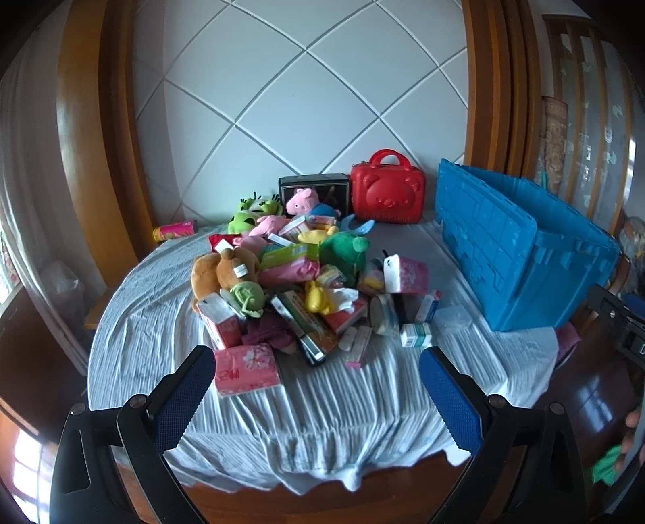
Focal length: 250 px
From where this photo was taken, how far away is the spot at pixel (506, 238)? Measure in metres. 0.392
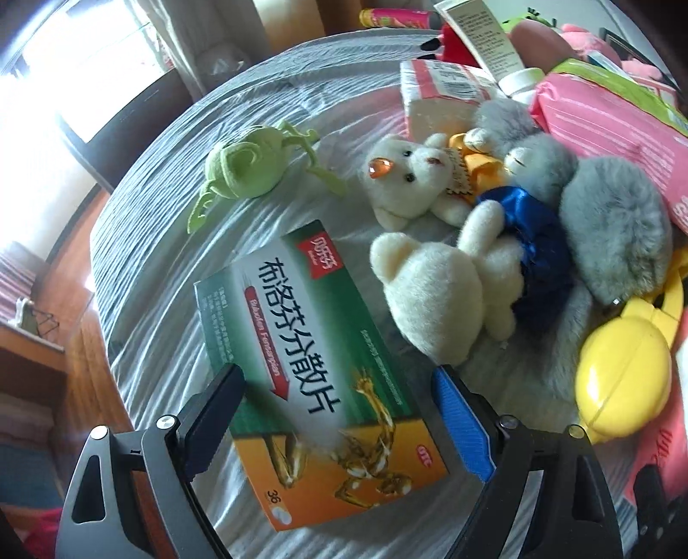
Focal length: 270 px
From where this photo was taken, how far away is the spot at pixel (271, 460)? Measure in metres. 0.099
